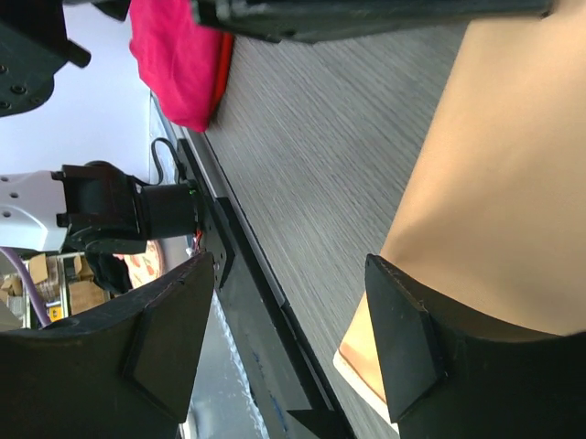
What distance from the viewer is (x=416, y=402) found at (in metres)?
0.088

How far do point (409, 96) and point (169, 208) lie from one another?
0.308 metres

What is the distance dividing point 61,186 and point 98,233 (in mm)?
55

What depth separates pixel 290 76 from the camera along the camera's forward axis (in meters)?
0.231

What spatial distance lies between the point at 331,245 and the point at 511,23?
138 mm

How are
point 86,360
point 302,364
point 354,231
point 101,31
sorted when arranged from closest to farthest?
point 86,360 → point 354,231 → point 302,364 → point 101,31

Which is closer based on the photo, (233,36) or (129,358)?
(129,358)

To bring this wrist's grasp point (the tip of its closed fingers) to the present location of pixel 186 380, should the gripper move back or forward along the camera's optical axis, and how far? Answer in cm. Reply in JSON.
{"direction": "back", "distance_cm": 3.7}

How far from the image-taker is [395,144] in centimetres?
16.3

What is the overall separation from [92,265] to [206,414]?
463 mm

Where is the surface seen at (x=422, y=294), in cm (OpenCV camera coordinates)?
(3.5, 2.1, 9.8)

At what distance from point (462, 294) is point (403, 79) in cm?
9.3

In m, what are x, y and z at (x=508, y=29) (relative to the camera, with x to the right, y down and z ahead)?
(0.069, -0.061, 0.114)

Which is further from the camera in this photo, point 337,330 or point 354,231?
point 337,330

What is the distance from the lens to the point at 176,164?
1.525ft

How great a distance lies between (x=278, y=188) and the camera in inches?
10.49

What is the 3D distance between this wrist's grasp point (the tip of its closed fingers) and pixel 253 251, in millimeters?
197

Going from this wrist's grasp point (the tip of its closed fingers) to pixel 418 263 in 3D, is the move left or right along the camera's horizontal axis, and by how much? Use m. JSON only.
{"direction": "right", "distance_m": 0.058}

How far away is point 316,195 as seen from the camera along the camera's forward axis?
0.225 metres

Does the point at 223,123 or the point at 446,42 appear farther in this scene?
the point at 223,123

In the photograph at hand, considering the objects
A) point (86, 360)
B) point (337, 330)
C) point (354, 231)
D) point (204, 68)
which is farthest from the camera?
point (204, 68)

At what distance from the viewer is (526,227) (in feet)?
0.387

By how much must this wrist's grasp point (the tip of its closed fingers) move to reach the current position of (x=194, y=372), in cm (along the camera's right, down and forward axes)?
(-3.1, 3.5, -2.7)

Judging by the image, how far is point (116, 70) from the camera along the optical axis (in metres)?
0.560

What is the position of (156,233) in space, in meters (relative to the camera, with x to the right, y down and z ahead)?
(-0.151, 0.016, 0.390)

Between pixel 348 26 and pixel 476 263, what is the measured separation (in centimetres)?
9.6

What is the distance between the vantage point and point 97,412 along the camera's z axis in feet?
0.220
